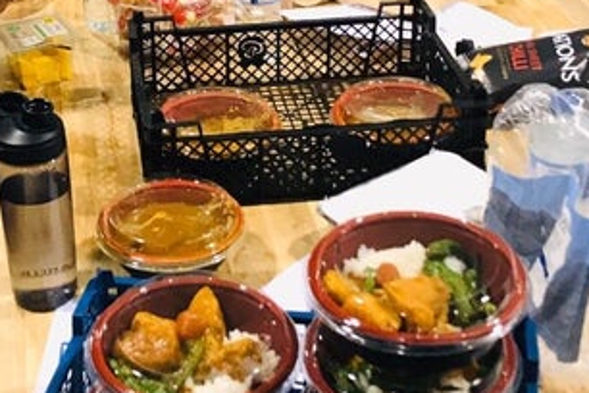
Q: Is the point at (151,309) or the point at (368,189) the nearer one?
A: the point at (151,309)
Q: is the point at (551,270) further away than 70 centimetres from cam
A: yes
Q: Compute the depth of the terracotta bowl at (424,232) in camera coordinates. [cm] No need to be exact.
A: 142 centimetres
Q: Can you estimate how far the point at (151,309) is from the terracotta bowl at (424,232)? [cm] No need to be exact.
A: 24 centimetres
Q: So is the point at (255,4) further from the camera than 420 centimetres, would you say?
A: no
Q: Tell me the distance between the point at (255,4) and the point at (368,189). [cm] No need to be exact.
A: 47 centimetres
